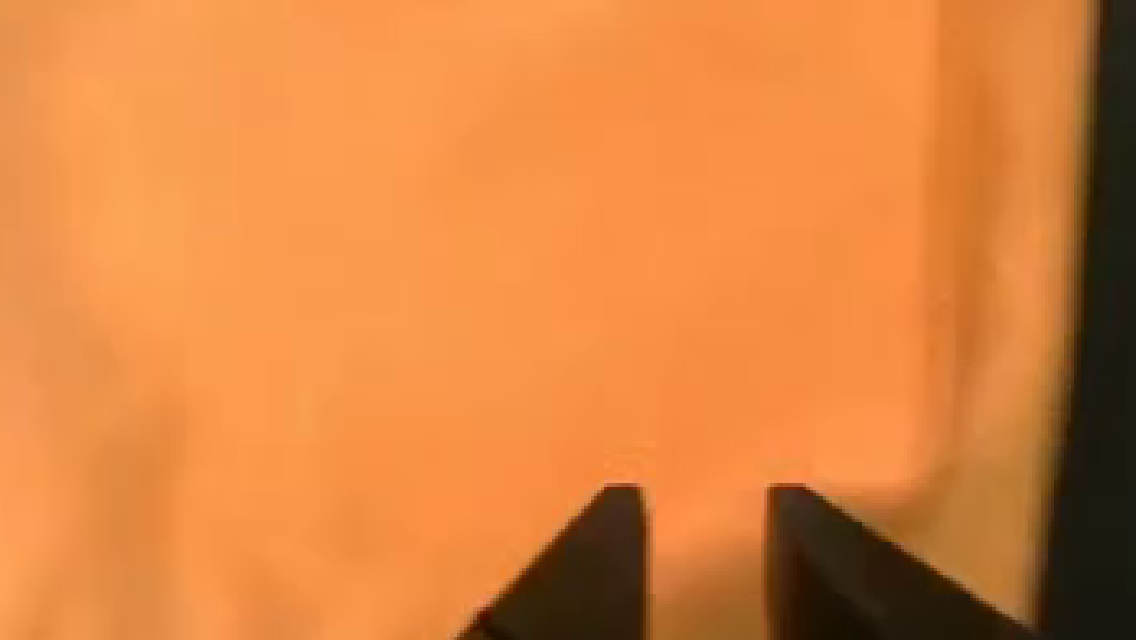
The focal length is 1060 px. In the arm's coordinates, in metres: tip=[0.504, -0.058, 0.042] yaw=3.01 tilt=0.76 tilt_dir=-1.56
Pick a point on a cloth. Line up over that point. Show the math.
Cloth: at (455, 164)
Going straight down, the gripper lands at: (727, 603)
Error right in the image ≈ -0.041 m
Error up in the image ≈ 0.071 m
Image right, in the arm's axes = (cos(yaw), sin(yaw)) = (cos(3.01), sin(3.01)) = (-0.991, 0.131)
Image up, in the arm's axes = (-sin(yaw), cos(yaw)) = (-0.131, -0.991)
Move = error right × image right + error up × image up = -0.041 × (-0.991, 0.131) + 0.071 × (-0.131, -0.991) = (0.031, -0.076) m
New position = tip + move = (0.504, -0.058) + (0.031, -0.076) = (0.535, -0.134) m
Distance to move = √(0.031² + (-0.076)²) = 0.082 m
Lined up before the move (within 0.02 m)? 0.082 ≥ 0.02, so no
